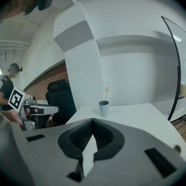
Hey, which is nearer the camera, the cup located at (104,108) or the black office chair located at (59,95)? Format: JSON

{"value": "cup"}

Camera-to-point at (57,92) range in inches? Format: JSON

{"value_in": 29.0}

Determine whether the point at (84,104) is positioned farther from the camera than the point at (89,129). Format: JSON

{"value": true}

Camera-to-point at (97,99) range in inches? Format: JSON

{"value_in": 22.5}

